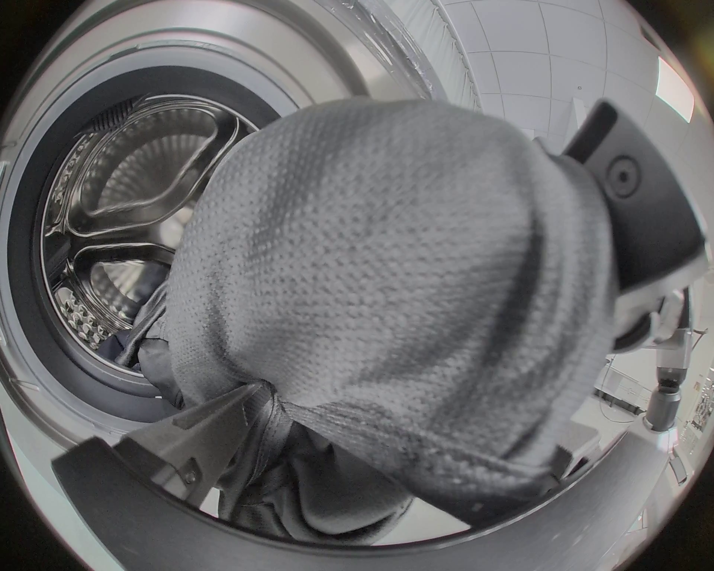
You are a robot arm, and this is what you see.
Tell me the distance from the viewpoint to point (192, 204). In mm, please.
~259 millimeters
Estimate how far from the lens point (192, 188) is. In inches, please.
~9.9 inches
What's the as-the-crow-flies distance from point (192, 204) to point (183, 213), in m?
~0.023 meters
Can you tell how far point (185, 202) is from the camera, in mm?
~250 millimeters
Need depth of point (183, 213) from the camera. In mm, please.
~255 millimeters
